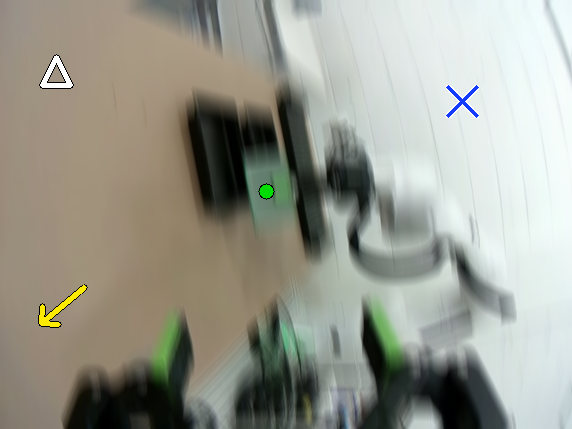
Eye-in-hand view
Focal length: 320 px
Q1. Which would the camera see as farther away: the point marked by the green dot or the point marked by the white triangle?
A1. The point marked by the green dot.

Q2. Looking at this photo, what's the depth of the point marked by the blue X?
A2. It's about 65.7 inches away.

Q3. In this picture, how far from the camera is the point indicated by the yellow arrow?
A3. Looks like 9.2 inches.

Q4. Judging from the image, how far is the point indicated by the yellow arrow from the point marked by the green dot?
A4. Straight line: 15.6 inches.

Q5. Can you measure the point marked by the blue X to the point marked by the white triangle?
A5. Best guess: 79.0 inches.

